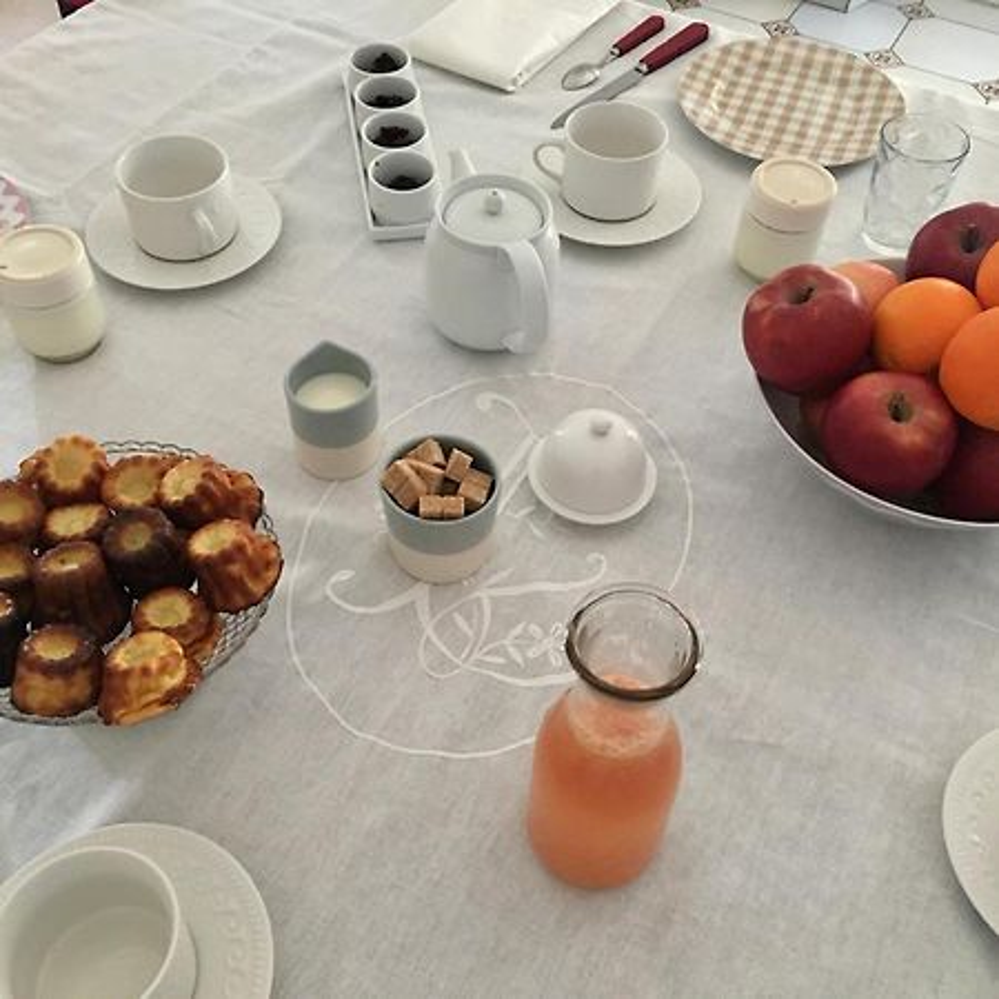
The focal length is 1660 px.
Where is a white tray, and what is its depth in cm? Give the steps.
Position in the image: (358, 163)
Opposite edges: (345, 69), (400, 238)
Size in pixels = sqrt((400 - 345)^2 + (238 - 69)^2) = 178 px
Physical size: about 14.6 cm
Distance from the camera = focal length * physical size / size in pixels = 1660 * 14.6 / 178 = 136.2 cm
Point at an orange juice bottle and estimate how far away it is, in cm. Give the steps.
Position in the image: (613, 738)
Opposite edges: (582, 886), (644, 584)
Size in pixels = sqrt((644 - 582)^2 + (886 - 584)^2) = 308 px
Physical size: about 17.9 cm
Distance from the camera = focal length * physical size / size in pixels = 1660 * 17.9 / 308 = 96.5 cm
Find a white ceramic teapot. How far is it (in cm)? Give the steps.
Position in the image: (491, 260)
Opposite edges: (462, 152), (498, 349)
Size in pixels = sqrt((498 - 462)^2 + (349 - 152)^2) = 200 px
Physical size: about 15.0 cm
Distance from the camera = focal length * physical size / size in pixels = 1660 * 15.0 / 200 = 124.5 cm
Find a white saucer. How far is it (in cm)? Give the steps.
Position in the image: (192, 271)
Opposite edges: (92, 256), (280, 229)
Size in pixels = sqrt((280 - 92)^2 + (256 - 229)^2) = 190 px
Physical size: about 15.4 cm
Distance from the camera = focal length * physical size / size in pixels = 1660 * 15.4 / 190 = 134.5 cm
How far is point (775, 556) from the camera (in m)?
1.171
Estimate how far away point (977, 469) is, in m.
1.128
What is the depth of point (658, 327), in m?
1.314
